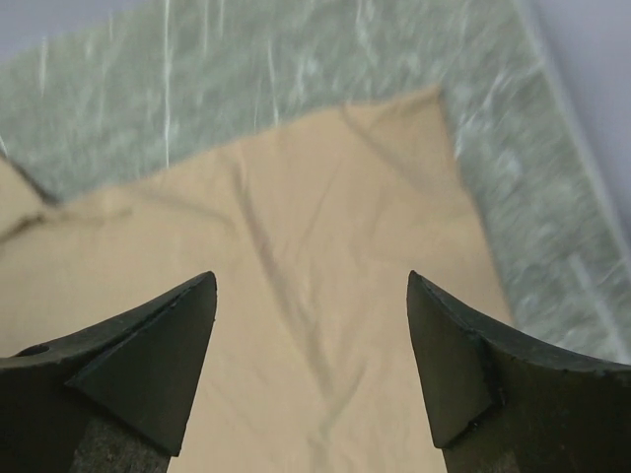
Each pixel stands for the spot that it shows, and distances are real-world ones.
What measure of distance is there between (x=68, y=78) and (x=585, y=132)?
52.9 cm

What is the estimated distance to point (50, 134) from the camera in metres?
0.416

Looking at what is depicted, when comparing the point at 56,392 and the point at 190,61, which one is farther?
the point at 190,61

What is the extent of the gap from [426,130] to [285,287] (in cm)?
20.0

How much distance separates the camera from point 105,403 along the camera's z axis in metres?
0.075

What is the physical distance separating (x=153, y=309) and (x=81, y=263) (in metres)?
0.357

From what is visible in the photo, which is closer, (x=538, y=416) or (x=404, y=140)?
(x=538, y=416)

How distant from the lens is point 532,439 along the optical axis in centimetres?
6.2

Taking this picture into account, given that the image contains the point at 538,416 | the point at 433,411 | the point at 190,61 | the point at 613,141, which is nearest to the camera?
the point at 538,416

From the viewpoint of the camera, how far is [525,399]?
61 mm

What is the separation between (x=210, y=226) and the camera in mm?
384

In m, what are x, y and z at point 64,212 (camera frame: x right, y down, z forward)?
(-0.273, -0.023, 0.405)

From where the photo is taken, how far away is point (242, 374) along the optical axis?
14.38 inches

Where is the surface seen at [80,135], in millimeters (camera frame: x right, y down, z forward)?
(-261, -106, 412)

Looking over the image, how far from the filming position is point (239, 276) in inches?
14.79

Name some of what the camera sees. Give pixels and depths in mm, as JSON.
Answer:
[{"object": "wrinkled tan t-shirt", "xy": [315, 197], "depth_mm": 374}]

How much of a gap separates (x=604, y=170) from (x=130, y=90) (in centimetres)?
47.3

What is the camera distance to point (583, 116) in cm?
35.3
